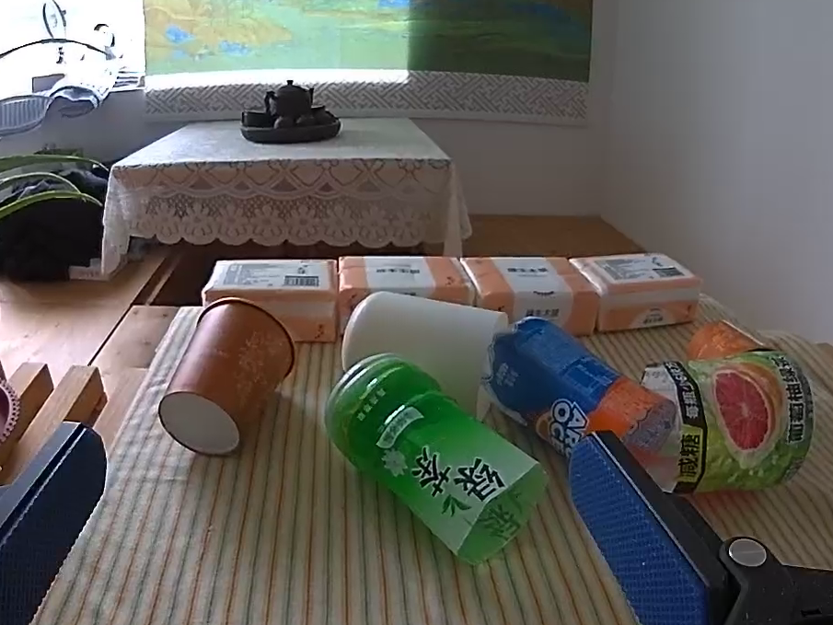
Question: Jaw opening for the green cup at (x=433, y=457)?
1) 1.9 centimeters
2) 5.6 centimeters
3) 3.3 centimeters
4) 1.1 centimeters
Answer: 2

Question: Range to the green cup at (x=433, y=457)?
1) 25.8 centimeters
2) 81.1 centimeters
3) 45.8 centimeters
Answer: 1

Question: Quick check: how far is the brown paper cup at (x=227, y=376) from the blue-orange cup at (x=576, y=393)?
1) 41.8 centimeters
2) 20.5 centimeters
Answer: 2

Question: Is it the blue-orange cup at (x=576, y=393) or the white cup at (x=419, y=336) that's farther from the camera?
1) the blue-orange cup
2) the white cup
Answer: 2

